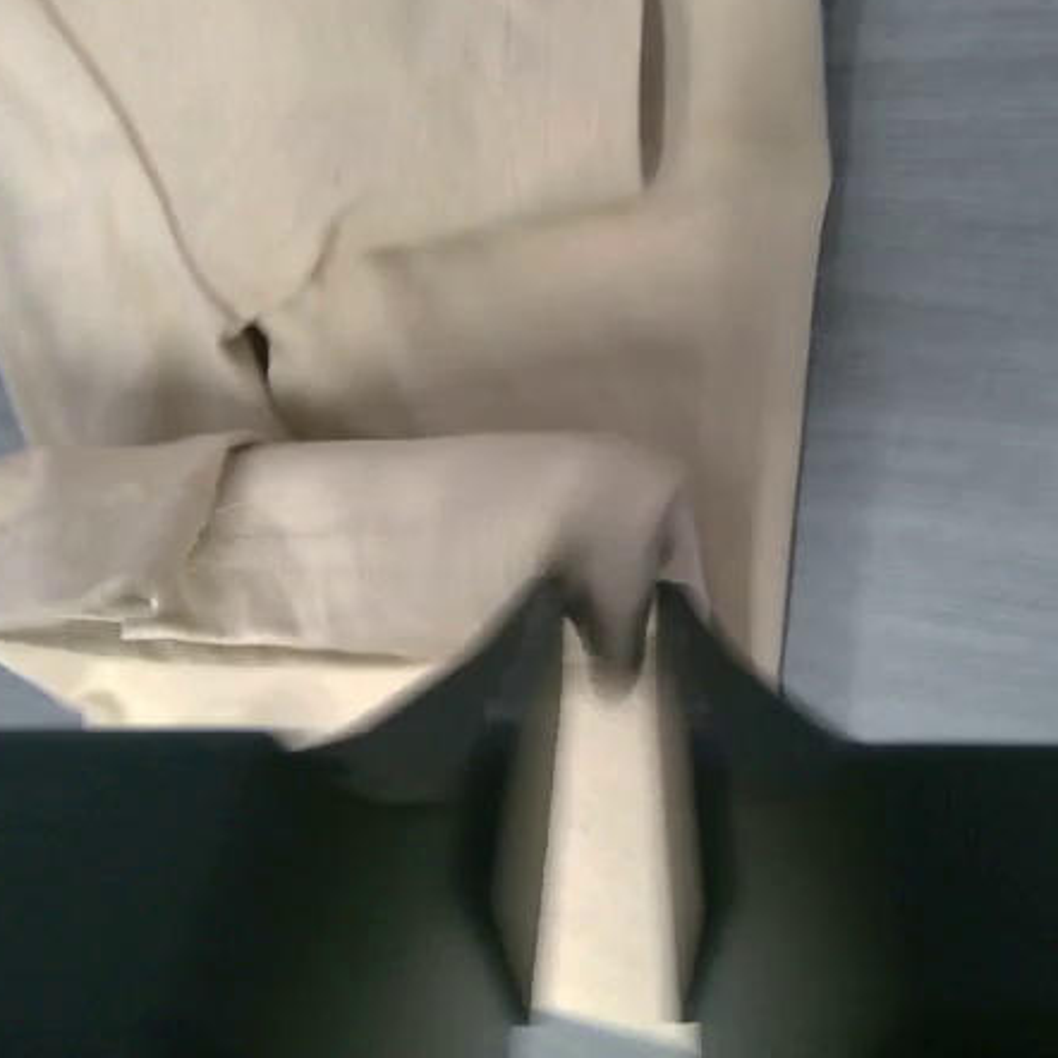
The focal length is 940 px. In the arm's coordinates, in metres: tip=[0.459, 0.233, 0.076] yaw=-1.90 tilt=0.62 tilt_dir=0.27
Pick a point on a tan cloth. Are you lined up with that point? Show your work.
Tan cloth: at (491, 159)
Where the gripper would land if lowered vertically: (613, 584)
Gap right in the picture ≈ -0.038 m
Gap up in the picture ≈ 0.064 m
Picture right, in the arm's axes = (cos(yaw), sin(yaw)) = (cos(-1.90), sin(-1.90)) = (-0.323, -0.946)
Picture up, in the arm's axes = (-sin(yaw), cos(yaw)) = (0.946, -0.323)
Move = gap right × picture right + gap up × picture up = -0.038 × (-0.323, -0.946) + 0.064 × (0.946, -0.323) = (0.073, 0.015) m
New position = tip + move = (0.459, 0.233) + (0.073, 0.015) = (0.532, 0.248) m
Length of the move = √(0.073² + 0.015²) = 0.075 m
Lined up (within 0.02 m)? 0.075 ≥ 0.02, so no
